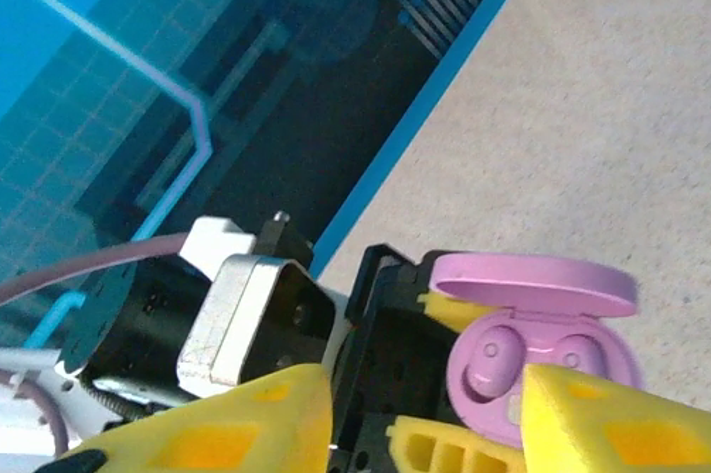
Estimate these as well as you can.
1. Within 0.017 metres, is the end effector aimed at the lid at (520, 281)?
no
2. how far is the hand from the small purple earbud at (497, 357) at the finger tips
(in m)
0.080
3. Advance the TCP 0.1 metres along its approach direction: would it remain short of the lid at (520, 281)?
no
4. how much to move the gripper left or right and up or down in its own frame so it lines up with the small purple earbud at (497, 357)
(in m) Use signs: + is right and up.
0.023, -0.048
